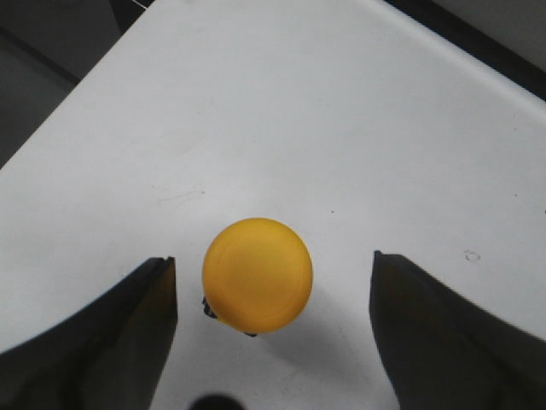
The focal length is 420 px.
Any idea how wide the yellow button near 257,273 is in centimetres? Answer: 3.8 cm.
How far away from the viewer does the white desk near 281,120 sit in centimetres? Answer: 24.2 cm.
